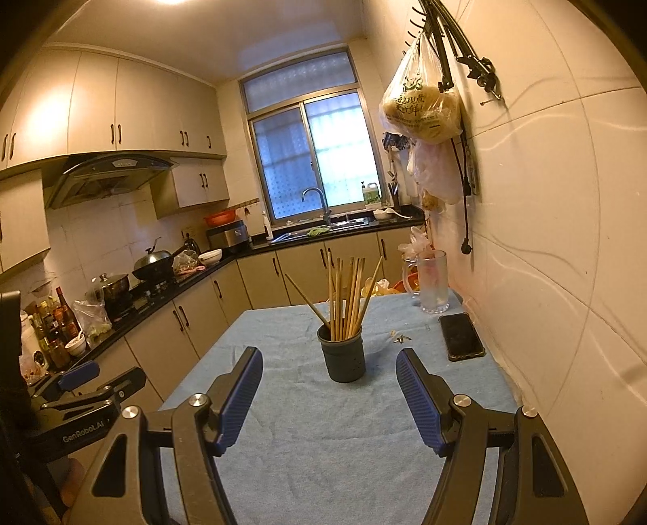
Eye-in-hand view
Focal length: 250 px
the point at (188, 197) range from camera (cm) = 164.9
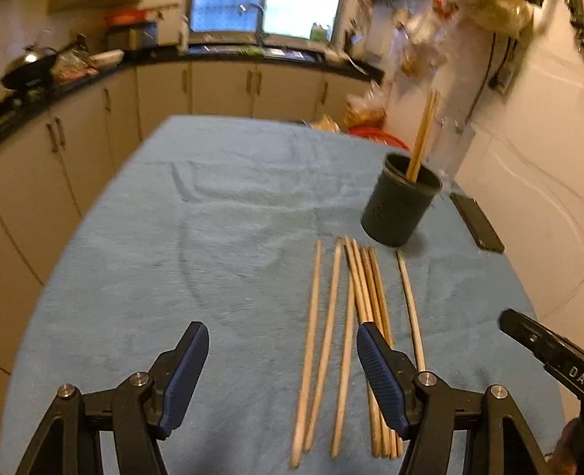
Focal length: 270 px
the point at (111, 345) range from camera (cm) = 17.6
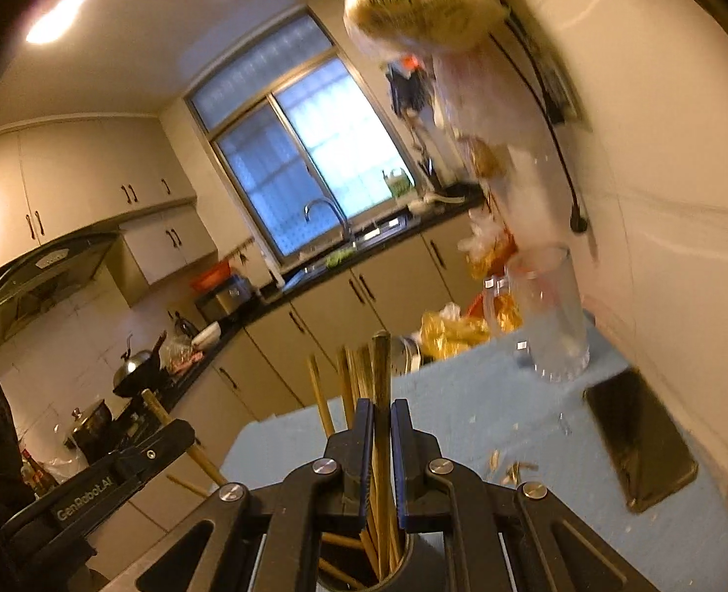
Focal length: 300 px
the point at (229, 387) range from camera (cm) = 133.4
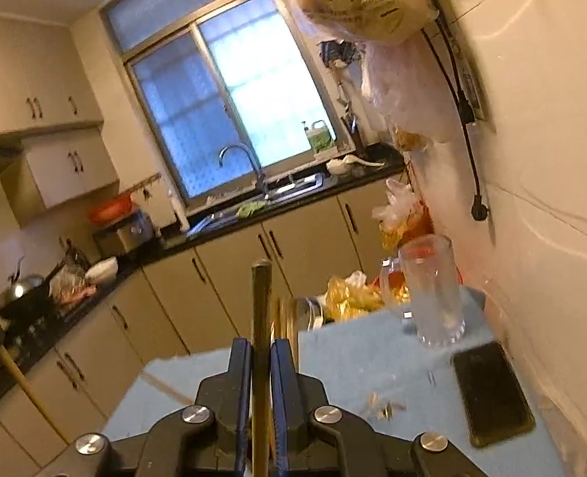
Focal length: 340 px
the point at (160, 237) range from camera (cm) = 205.8
